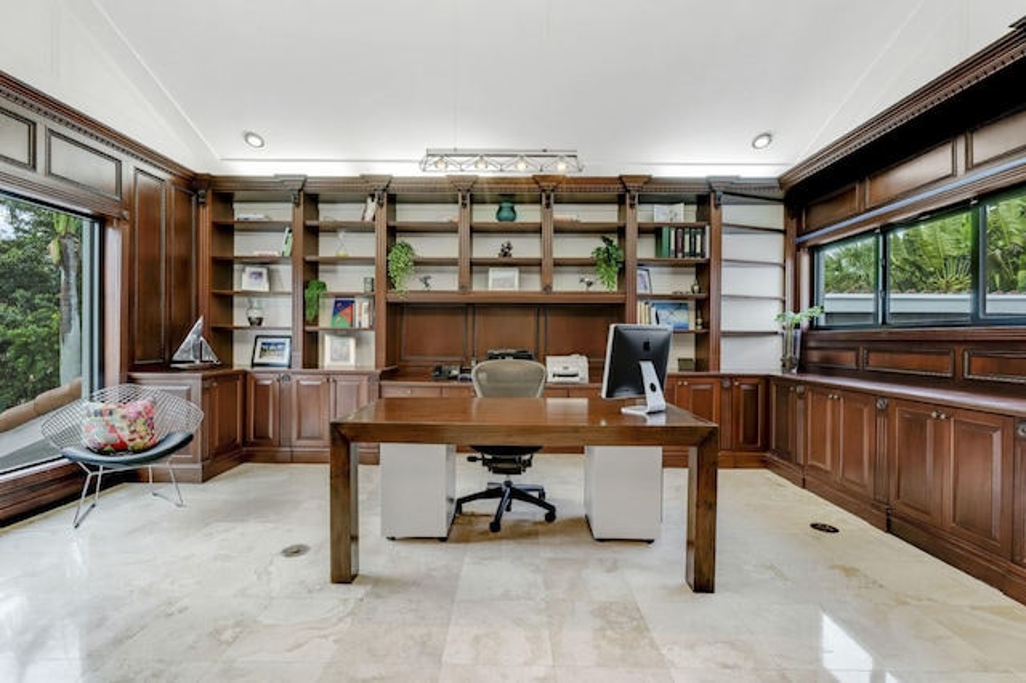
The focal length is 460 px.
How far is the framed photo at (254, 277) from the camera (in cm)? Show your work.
Edge pixels: (239, 278), (269, 278)
Actual size ≈ 28.7 cm
Size in pixels = 269 − 239 = 30 px
Depth = focal length × actual size ÷ size in pixels = 460 × 28.7 ÷ 30 = 440.1 cm
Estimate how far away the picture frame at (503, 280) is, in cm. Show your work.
Edge pixels: (487, 279), (519, 279)
Actual size ≈ 31.5 cm
Size in pixels = 519 − 487 = 32 px
Depth = focal length × actual size ÷ size in pixels = 460 × 31.5 ÷ 32 = 452.8 cm
